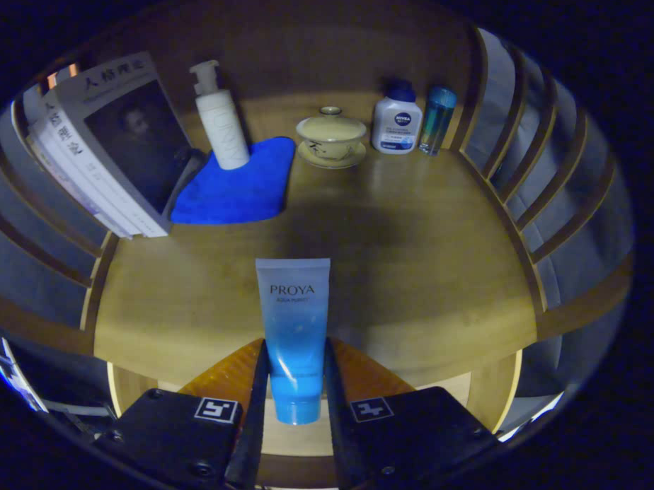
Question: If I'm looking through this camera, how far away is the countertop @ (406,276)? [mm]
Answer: 196 mm

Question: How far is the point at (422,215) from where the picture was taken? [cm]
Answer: 23.5 cm

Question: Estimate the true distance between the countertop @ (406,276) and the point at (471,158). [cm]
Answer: 25.5 cm

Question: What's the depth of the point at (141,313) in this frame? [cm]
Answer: 16.7 cm

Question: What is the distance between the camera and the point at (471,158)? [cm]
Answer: 27.4 cm

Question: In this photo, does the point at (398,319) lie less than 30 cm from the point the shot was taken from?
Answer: Yes

